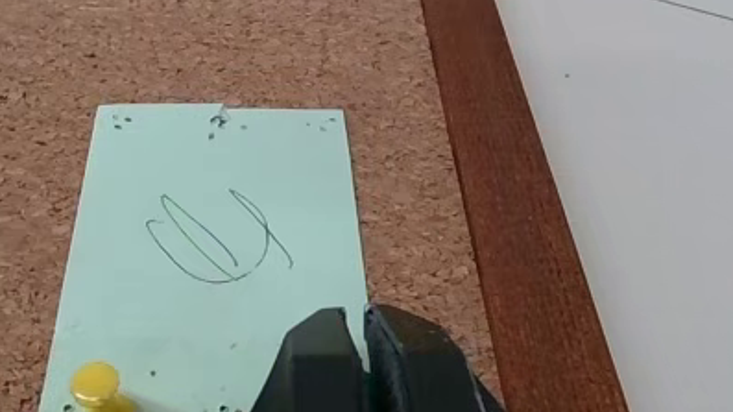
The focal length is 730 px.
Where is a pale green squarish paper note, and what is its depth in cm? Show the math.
Pixel: (191, 322)
Endpoints: (65, 279), (364, 279)
Size in the image = 364 - 65 = 299 px
Real size: about 5.0 cm
Distance = focal length * real size / size in the image = 730 * 5.0 / 299 = 12.2 cm
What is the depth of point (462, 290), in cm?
12.3
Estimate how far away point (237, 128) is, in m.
0.146
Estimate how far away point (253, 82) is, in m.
0.155
